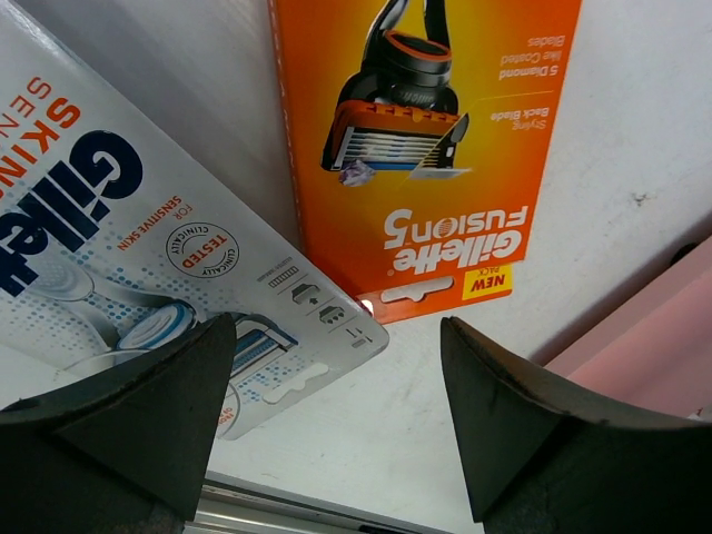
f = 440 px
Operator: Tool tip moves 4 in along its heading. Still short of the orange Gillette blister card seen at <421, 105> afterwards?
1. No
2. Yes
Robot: 1.
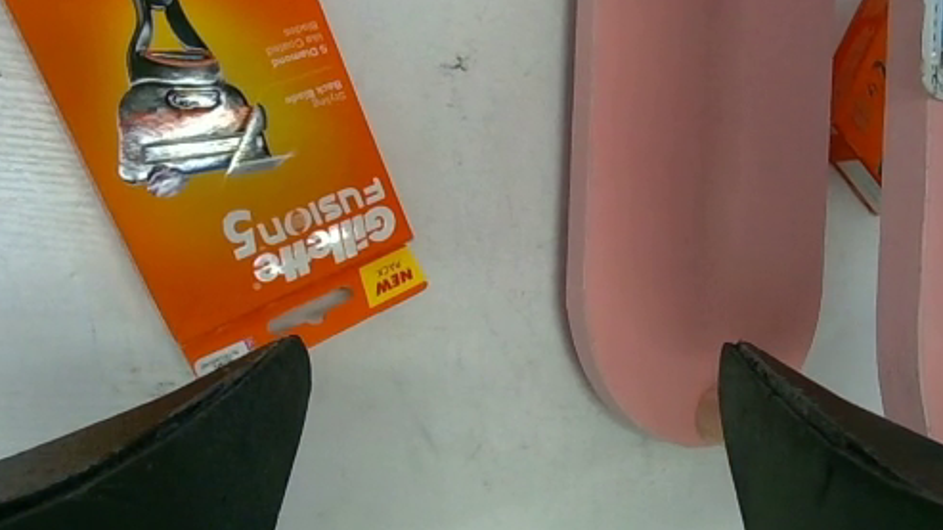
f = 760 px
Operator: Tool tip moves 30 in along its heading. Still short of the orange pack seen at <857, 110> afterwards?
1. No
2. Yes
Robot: 1.
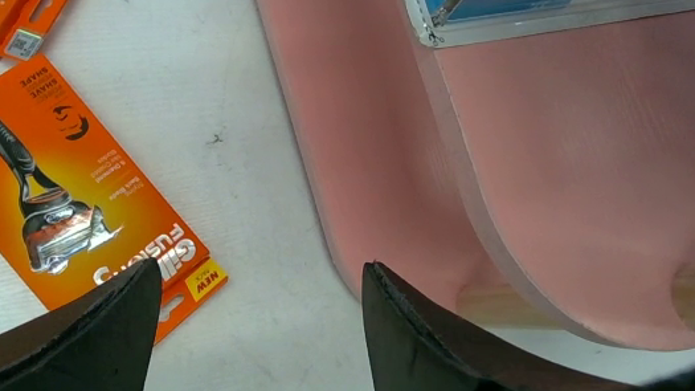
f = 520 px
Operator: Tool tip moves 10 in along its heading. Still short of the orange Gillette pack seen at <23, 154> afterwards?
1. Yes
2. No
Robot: 2.
